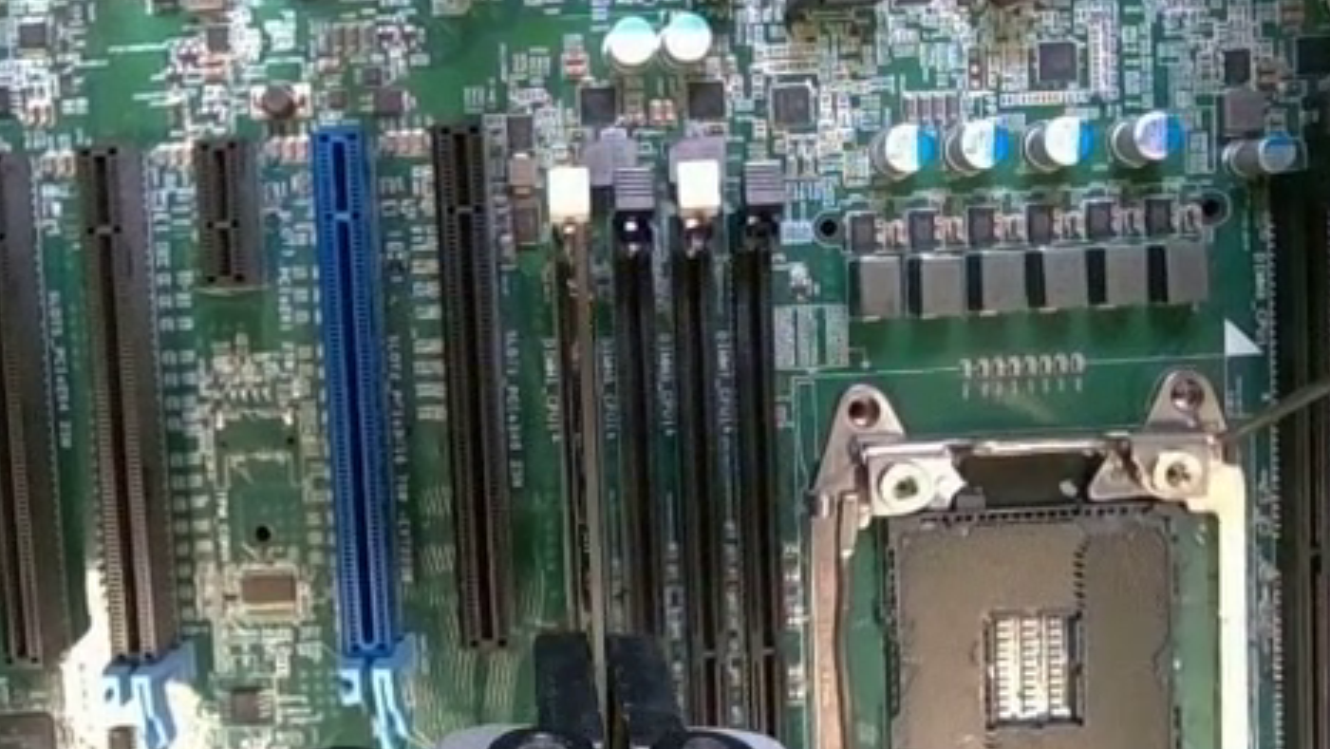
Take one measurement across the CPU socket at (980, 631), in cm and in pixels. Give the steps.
Actual size: about 7.9 cm
Edges: (808, 639), (1249, 620)
Size in pixels = sqrt((1249 - 808)^2 + (639 - 620)^2) = 441 px
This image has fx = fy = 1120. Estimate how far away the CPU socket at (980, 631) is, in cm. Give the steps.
Depth = focal length * actual size / size in pixels = 1120 * 7.9 / 441 = 20.1 cm
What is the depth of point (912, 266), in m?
0.19
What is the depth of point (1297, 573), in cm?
19.4
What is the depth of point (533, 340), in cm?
20.0
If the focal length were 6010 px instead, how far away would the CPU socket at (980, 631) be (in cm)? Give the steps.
Depth = focal length * actual size / size in pixels = 6010 * 7.9 / 441 = 107.7 cm
